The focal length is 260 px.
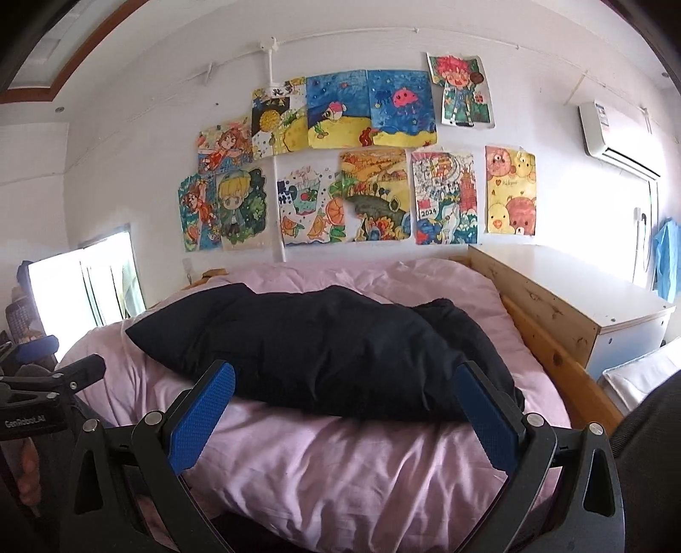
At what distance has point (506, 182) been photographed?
0.857 m

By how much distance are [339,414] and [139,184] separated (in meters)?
1.602

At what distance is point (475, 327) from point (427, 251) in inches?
28.21

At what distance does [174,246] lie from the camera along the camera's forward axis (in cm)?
117.6

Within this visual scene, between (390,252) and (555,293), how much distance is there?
68.5 cm

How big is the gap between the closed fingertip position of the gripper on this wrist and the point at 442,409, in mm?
162

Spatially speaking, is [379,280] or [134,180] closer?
[379,280]

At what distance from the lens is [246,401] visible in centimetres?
30.5

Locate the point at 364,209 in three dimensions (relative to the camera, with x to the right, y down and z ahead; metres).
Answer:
(0.084, -0.307, 0.990)

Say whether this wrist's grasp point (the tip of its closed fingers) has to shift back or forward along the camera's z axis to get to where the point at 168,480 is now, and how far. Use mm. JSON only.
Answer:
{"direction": "back", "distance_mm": 90}

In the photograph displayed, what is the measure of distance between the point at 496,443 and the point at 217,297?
0.456 metres

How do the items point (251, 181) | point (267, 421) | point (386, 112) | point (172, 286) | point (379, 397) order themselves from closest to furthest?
point (379, 397) < point (267, 421) < point (386, 112) < point (251, 181) < point (172, 286)

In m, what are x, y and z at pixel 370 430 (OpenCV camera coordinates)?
(0.033, 0.168, 0.277)

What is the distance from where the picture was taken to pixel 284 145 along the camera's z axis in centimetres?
92.1

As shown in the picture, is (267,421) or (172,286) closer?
(267,421)

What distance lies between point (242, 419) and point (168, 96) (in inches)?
62.53

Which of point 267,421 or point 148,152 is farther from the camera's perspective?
point 148,152

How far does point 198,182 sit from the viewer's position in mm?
1038

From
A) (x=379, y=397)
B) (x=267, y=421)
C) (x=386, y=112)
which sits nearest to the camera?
(x=379, y=397)

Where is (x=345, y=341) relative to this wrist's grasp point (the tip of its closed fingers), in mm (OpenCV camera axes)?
(2, 20, 146)

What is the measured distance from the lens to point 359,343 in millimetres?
274

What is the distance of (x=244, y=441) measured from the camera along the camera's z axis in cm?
25.0

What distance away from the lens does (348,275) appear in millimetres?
901

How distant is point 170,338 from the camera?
294 millimetres

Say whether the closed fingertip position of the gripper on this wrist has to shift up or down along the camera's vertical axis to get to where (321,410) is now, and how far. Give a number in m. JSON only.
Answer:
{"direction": "down", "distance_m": 0.097}

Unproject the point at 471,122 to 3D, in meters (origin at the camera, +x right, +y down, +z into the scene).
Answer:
(0.515, -0.661, 0.800)

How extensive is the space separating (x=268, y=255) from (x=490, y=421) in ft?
3.665
